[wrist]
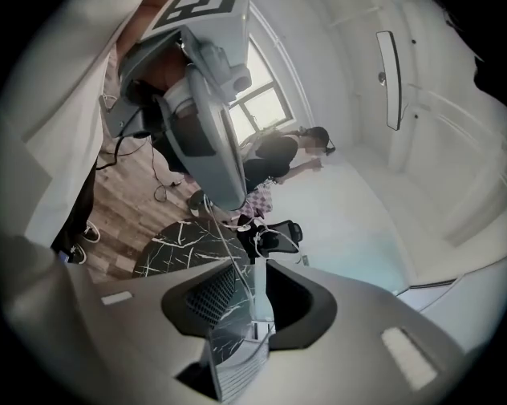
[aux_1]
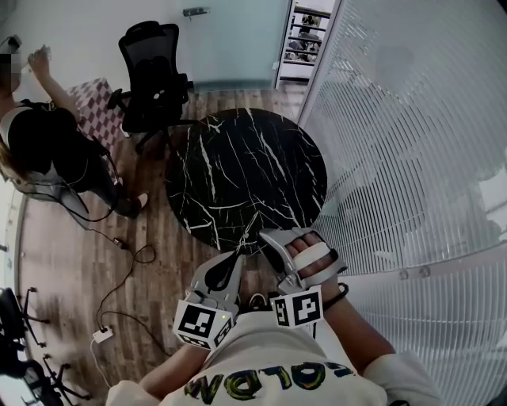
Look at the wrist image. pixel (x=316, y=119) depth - 2.2 meters
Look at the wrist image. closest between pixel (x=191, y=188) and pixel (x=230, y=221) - Pixel (x=191, y=188)
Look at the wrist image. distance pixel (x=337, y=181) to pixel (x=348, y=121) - 1.6 meters
